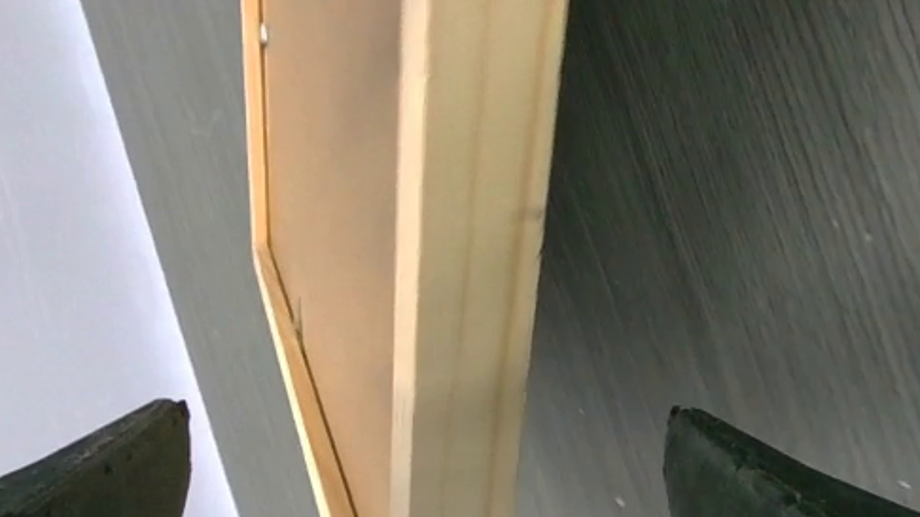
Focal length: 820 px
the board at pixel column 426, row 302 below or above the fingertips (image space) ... above
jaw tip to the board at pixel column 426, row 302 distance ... 30 mm
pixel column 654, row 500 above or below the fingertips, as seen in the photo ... below
